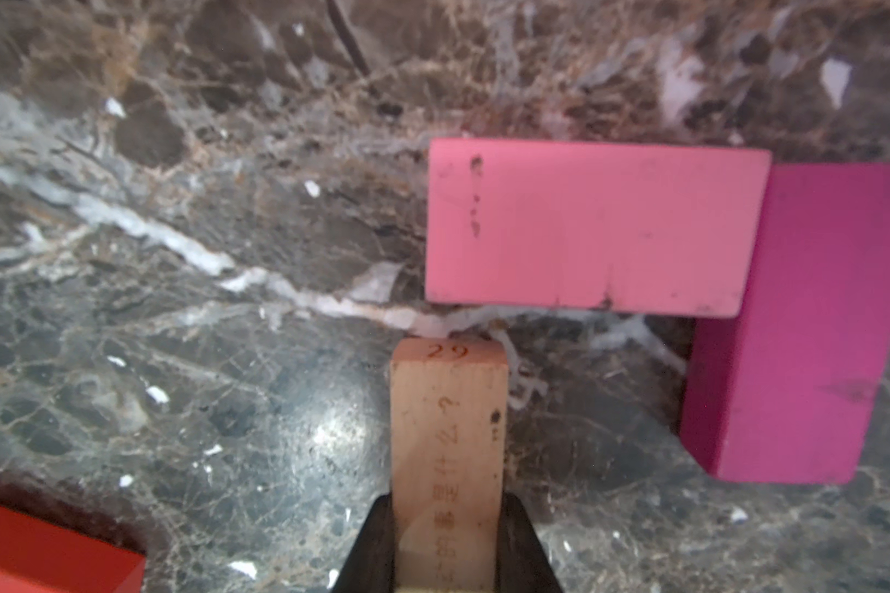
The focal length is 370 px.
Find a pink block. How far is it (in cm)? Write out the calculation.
Pixel: (590, 227)
Edge pixels: (428, 218), (757, 234)
Apparent size = sqrt((757 - 428)**2 + (234 - 218)**2) = 329 px
True size ~ 6.0 cm
Depth = focal length * true size / apparent size = 370 * 6.0 / 329 = 6.7 cm
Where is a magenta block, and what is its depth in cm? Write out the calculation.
Pixel: (818, 327)
Edge pixels: (753, 481), (839, 164)
Apparent size = sqrt((839 - 753)**2 + (481 - 164)**2) = 328 px
True size ~ 6.0 cm
Depth = focal length * true size / apparent size = 370 * 6.0 / 328 = 6.8 cm
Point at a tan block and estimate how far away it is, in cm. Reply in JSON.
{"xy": [450, 420], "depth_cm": 7.8}
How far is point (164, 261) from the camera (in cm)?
8.9
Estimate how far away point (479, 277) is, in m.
0.07
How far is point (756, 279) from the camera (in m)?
0.07
